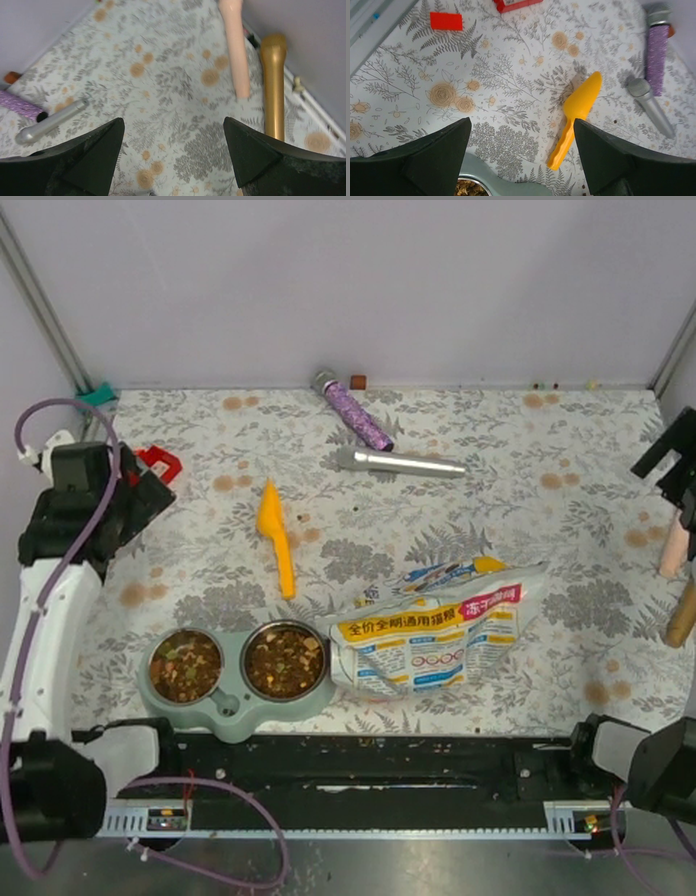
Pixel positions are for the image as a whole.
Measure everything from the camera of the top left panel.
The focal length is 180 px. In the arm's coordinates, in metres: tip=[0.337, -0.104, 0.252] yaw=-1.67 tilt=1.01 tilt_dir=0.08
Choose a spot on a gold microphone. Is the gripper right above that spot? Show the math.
Gold microphone: at (274, 85)
Where the gripper would land: (206, 119)
Gap right in the image ≈ 0.131 m
Gap up in the image ≈ 0.064 m
Image right, in the arm's axes = (cos(yaw), sin(yaw)) = (cos(-1.67), sin(-1.67)) = (-0.099, -0.995)
Image up, in the arm's axes = (-sin(yaw), cos(yaw)) = (0.995, -0.099)
Move = gap right × image right + gap up × image up = 0.131 × (-0.099, -0.995) + 0.064 × (0.995, -0.099) = (0.051, -0.137) m
New position = tip + move = (0.337, -0.104) + (0.051, -0.137) = (0.388, -0.241) m
Distance to move = √(0.051² + (-0.137)²) = 0.146 m
Lined up (within 0.02 m)? 0.146 ≥ 0.02, so no
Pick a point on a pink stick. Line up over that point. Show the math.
Pink stick: at (236, 49)
Where the gripper would land: (206, 119)
Gap right in the image ≈ 0.067 m
Gap up in the image ≈ 0.142 m
Image right, in the arm's axes = (cos(yaw), sin(yaw)) = (cos(-1.67), sin(-1.67)) = (-0.099, -0.995)
Image up, in the arm's axes = (-sin(yaw), cos(yaw)) = (0.995, -0.099)
Move = gap right × image right + gap up × image up = 0.067 × (-0.099, -0.995) + 0.142 × (0.995, -0.099) = (0.135, -0.081) m
New position = tip + move = (0.337, -0.104) + (0.135, -0.081) = (0.472, -0.185) m
Distance to move = √(0.135² + (-0.081)²) = 0.157 m
Lined up before the move (within 0.02 m)? 0.157 ≥ 0.02, so no
